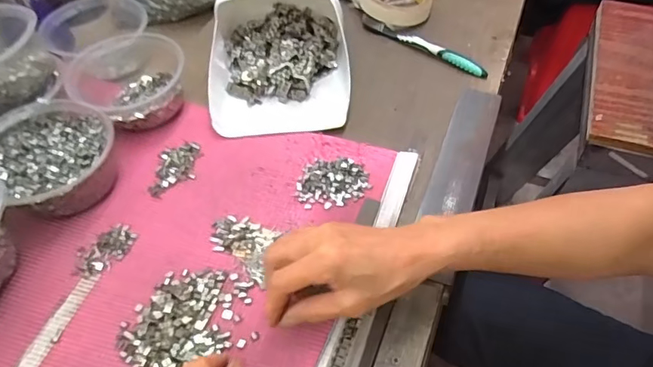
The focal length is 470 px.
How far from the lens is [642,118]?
532mm

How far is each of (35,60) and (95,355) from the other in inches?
12.02

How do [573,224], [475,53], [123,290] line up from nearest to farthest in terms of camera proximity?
[573,224] < [123,290] < [475,53]

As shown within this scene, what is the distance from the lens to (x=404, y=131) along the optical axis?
525 mm

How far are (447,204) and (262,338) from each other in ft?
0.674

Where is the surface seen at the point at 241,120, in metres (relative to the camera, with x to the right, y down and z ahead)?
(-0.089, -0.071, 0.548)

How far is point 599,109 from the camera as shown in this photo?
0.549 metres

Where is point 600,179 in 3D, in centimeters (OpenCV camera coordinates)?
(37.4, -0.6, 59.3)

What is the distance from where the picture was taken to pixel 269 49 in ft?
1.884

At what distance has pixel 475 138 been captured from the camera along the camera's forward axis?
19.53 inches

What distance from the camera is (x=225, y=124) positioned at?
540 millimetres

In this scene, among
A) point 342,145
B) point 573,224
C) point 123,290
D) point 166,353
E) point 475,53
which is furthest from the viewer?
point 475,53

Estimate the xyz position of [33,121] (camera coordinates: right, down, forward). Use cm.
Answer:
(-27.4, -6.1, 51.3)

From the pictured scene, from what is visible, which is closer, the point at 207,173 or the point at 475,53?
the point at 207,173

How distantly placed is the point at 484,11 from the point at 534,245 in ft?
1.314

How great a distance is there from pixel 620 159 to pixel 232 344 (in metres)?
0.489

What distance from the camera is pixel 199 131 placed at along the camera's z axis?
0.542 meters

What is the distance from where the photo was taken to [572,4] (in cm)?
104.6

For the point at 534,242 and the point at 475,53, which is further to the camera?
the point at 475,53

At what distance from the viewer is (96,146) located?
47.8 centimetres

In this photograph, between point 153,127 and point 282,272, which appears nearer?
point 282,272

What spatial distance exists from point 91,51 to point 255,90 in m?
0.182

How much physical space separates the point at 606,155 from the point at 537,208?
0.260m
